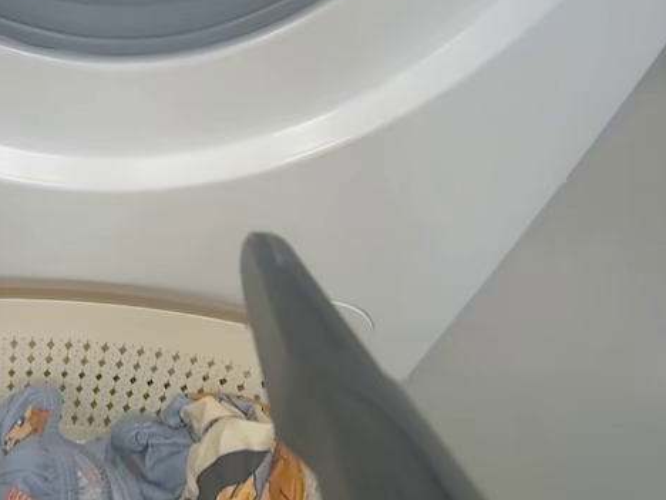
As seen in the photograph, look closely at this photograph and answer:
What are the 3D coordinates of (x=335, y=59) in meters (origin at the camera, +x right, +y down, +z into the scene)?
(0.002, -0.094, 0.359)

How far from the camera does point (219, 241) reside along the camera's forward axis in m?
0.425

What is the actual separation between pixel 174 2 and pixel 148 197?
115 mm

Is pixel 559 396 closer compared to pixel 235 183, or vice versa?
pixel 235 183

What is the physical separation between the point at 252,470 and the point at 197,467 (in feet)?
0.105

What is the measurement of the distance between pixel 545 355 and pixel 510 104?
0.368m

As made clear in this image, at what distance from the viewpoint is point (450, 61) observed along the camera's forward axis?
36.6 cm

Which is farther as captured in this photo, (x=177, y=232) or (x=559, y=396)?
(x=559, y=396)

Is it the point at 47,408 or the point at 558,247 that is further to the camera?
the point at 558,247

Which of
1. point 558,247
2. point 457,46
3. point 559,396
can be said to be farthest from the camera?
point 558,247

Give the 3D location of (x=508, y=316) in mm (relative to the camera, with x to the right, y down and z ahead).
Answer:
(151, 57, 729)

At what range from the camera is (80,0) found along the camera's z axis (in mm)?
298

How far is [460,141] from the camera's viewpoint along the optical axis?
404 mm

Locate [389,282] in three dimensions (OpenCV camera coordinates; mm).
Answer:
(33, 20, 497)

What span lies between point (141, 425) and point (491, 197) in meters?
0.261

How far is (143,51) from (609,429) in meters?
0.520

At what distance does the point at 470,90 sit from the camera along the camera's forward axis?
376 millimetres

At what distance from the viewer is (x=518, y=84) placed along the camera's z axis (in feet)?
1.254

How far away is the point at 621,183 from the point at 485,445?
447 millimetres

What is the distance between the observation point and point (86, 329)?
0.436 metres

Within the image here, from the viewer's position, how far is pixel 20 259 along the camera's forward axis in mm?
395

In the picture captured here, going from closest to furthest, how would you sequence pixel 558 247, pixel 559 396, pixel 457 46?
pixel 457 46 < pixel 559 396 < pixel 558 247

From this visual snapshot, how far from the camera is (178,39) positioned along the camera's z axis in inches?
12.87
